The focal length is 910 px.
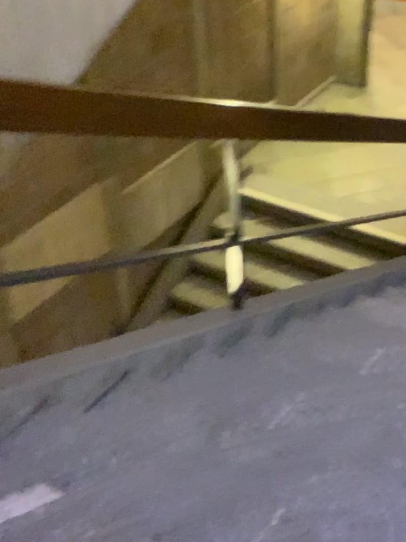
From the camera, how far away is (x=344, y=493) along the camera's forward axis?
7.62 feet

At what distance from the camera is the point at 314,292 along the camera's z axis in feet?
13.1

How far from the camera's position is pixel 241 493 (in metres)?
2.24

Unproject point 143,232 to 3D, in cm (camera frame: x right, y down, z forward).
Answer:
(-18, -12, 286)

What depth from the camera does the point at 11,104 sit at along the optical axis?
6.81 feet

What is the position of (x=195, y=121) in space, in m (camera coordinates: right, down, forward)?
(-0.02, -0.45, 2.75)

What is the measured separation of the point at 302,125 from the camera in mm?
3156

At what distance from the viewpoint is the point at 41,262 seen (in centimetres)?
250

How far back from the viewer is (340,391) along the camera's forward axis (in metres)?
3.04

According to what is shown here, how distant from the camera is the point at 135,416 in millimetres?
2558

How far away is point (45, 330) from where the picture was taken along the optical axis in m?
2.59

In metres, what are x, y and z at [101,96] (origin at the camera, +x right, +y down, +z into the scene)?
(-0.26, -0.45, 2.33)
